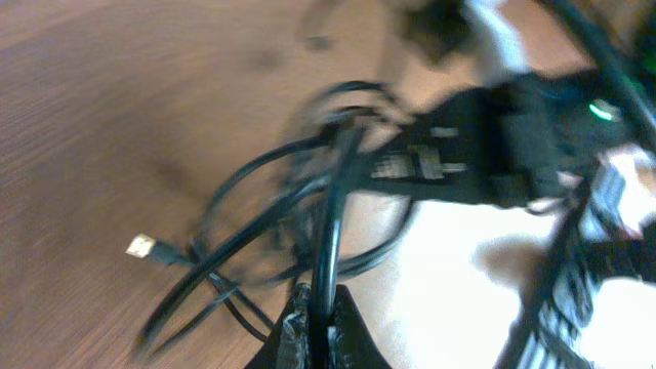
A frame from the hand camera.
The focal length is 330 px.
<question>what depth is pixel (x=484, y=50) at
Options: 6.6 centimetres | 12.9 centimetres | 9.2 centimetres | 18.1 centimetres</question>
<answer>18.1 centimetres</answer>
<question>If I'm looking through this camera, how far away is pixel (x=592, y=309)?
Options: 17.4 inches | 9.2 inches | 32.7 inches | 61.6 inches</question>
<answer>17.4 inches</answer>
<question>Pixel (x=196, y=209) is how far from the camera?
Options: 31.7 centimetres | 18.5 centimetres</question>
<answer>31.7 centimetres</answer>
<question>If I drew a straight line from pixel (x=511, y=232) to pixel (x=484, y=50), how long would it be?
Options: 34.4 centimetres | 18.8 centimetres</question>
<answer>34.4 centimetres</answer>
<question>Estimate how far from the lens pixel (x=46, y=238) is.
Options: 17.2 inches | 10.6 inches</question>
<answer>10.6 inches</answer>
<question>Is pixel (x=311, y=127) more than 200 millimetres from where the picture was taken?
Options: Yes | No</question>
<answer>Yes</answer>
